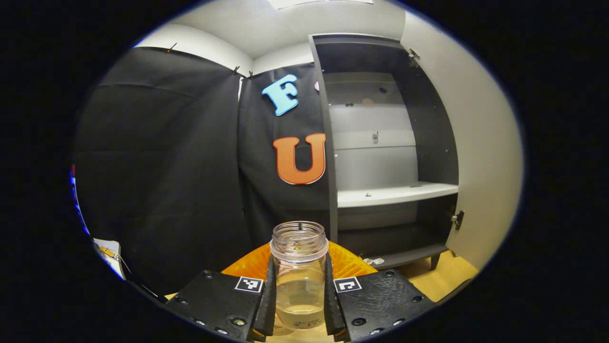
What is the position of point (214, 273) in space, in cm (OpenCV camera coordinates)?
(-5.4, 7.0, 6.2)

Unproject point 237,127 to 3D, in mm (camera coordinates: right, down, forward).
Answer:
(-448, -352, 935)

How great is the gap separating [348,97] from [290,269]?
2.164ft

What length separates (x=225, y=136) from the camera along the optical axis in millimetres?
836

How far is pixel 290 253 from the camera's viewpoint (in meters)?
0.09

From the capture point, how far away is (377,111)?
51.5 cm

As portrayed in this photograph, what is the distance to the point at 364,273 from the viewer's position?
75 millimetres

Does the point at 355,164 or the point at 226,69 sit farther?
the point at 226,69

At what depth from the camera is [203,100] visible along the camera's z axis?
2.169ft

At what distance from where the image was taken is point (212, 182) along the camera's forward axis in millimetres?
753

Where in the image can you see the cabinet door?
(480, 157)

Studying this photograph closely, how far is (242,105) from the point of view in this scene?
0.93m

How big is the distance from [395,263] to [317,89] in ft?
3.27

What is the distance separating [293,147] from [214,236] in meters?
0.74

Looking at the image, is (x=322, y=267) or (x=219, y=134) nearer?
(x=322, y=267)

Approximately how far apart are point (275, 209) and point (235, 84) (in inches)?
40.57

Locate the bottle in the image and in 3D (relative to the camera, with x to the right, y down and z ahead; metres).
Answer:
(299, 271), at (-0.002, 0.076, 0.083)

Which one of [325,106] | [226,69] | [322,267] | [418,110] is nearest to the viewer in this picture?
[322,267]

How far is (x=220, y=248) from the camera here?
721mm
